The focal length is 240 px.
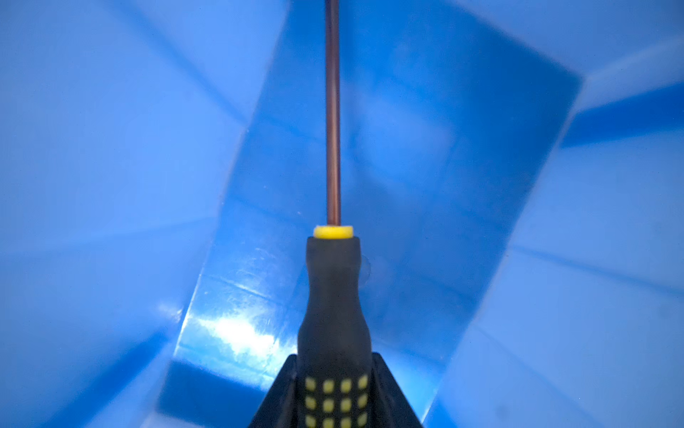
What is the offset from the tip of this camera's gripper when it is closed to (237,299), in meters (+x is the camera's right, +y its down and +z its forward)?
(-0.047, -0.016, 0.017)

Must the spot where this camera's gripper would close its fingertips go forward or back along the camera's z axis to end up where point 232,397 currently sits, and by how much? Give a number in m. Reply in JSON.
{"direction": "forward", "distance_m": 0.024}

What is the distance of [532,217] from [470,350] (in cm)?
6.5

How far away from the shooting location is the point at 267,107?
0.098 meters

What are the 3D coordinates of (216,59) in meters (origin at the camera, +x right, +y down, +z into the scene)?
(-0.032, -0.040, 0.064)

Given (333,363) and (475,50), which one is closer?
(333,363)

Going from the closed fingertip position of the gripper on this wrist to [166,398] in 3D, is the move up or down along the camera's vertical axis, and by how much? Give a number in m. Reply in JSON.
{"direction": "down", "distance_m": 0.030}

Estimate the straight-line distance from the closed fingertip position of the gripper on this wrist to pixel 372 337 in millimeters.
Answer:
30

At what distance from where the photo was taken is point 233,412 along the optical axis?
120 millimetres

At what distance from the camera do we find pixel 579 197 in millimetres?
93

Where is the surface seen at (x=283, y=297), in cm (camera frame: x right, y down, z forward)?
(-2.4, 3.4, 11.3)

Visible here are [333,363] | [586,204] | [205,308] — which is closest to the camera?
[333,363]

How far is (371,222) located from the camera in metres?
0.109

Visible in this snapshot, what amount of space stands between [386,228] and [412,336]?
5.3 cm

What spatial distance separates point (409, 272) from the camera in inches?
4.46

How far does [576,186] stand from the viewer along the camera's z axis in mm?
95

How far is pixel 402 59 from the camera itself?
0.326ft

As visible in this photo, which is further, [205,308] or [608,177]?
[205,308]

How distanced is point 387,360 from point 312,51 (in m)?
0.136

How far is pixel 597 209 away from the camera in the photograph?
8.7 cm

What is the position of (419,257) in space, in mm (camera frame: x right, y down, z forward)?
(39, 16, 112)

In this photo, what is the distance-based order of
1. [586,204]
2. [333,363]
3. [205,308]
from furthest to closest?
[205,308]
[586,204]
[333,363]

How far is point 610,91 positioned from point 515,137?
3.3 cm

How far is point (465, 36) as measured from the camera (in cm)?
10.0

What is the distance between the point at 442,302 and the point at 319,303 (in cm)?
7.3

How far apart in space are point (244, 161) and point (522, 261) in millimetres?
128

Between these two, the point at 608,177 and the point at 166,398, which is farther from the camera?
the point at 166,398
